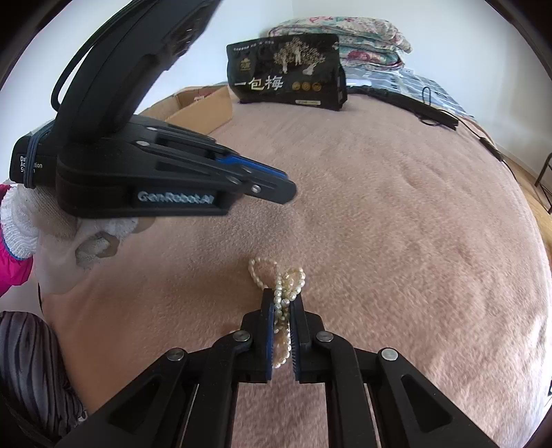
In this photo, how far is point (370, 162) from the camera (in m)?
0.204

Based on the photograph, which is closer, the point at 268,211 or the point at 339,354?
the point at 339,354

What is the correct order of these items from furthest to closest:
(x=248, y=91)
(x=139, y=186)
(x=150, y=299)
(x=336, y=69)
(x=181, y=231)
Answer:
1. (x=248, y=91)
2. (x=336, y=69)
3. (x=181, y=231)
4. (x=150, y=299)
5. (x=139, y=186)

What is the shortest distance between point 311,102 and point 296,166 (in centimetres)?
20.9

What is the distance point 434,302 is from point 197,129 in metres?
0.344

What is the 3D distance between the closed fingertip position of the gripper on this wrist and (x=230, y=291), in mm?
33

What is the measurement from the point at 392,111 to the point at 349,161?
9.36 inches

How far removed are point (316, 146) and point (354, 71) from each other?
2.779ft

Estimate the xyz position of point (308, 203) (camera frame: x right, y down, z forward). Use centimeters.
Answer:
(2.6, -3.0, 17.6)

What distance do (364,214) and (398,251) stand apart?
42 mm

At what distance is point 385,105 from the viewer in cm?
32.9

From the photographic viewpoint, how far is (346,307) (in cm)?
12.2

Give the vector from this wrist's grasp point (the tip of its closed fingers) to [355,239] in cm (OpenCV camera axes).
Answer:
(5.6, -3.6, 2.0)

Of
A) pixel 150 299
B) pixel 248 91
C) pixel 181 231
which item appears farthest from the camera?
pixel 248 91

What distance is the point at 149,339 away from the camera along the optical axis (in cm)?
11.9

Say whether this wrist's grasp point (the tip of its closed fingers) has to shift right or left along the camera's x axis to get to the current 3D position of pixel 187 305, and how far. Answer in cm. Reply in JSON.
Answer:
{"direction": "left", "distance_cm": 6.4}

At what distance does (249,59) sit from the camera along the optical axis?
30.1cm

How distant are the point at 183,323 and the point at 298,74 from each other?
396mm

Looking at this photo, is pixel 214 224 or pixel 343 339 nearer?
pixel 343 339

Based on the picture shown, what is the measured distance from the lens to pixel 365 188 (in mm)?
180

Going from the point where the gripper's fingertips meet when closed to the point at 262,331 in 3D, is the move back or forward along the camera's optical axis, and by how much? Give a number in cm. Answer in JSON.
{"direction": "back", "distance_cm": 4.6}

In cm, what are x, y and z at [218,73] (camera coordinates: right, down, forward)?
(-25.8, -73.0, 70.0)

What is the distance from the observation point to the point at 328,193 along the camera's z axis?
0.180m

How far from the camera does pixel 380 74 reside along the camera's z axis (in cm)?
65.9

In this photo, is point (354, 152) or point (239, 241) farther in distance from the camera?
point (354, 152)

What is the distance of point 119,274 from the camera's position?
15.5 cm

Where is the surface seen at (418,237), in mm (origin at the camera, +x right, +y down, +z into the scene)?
(112, -1, 143)
